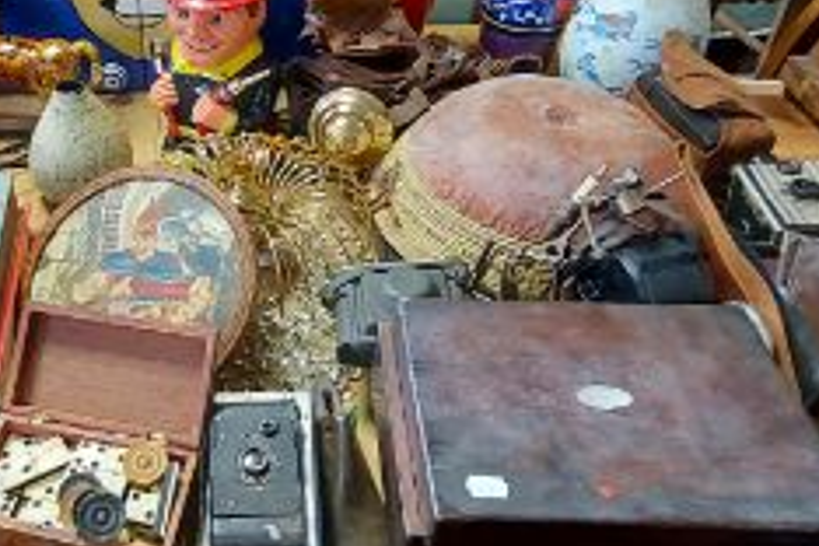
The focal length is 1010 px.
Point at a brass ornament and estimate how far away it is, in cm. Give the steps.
Position in the image: (288, 246)
Edges: (274, 134), (302, 386)
Size in pixels = sqrt((302 - 274)**2 + (386 - 134)**2) = 254 px
Actual size ~ 24.7 cm
Distance from the camera = focal length * actual size / size in pixels = 1010 * 24.7 / 254 = 98.2 cm
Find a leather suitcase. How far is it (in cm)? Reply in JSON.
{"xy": [603, 453], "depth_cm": 66.2}
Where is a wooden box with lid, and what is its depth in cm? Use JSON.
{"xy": [113, 425], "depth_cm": 74.7}
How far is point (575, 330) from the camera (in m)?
0.74
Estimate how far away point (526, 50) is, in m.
1.18
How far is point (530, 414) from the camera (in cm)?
68.4
